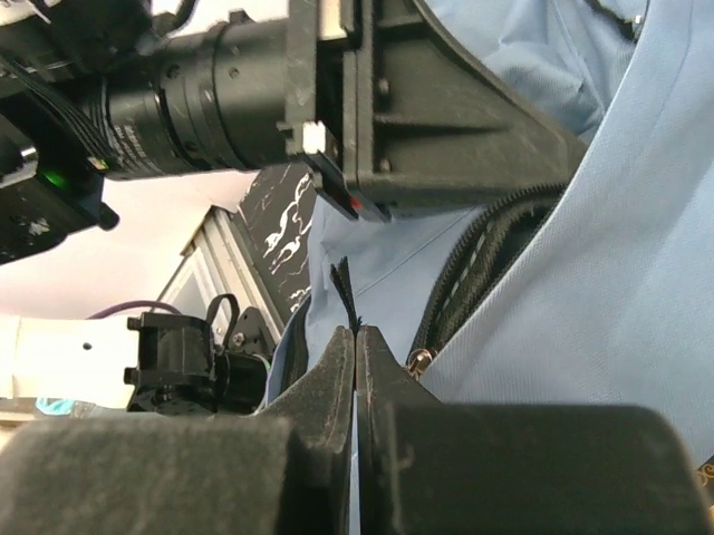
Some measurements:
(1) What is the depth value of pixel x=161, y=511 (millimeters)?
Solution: approximately 29 mm
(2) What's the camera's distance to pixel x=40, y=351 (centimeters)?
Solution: approximately 36.4 cm
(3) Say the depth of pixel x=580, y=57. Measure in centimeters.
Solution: approximately 24.3 cm
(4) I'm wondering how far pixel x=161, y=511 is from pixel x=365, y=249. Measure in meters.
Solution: approximately 0.279 m
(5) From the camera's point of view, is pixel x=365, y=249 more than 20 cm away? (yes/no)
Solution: yes
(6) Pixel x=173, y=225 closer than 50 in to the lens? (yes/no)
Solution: yes
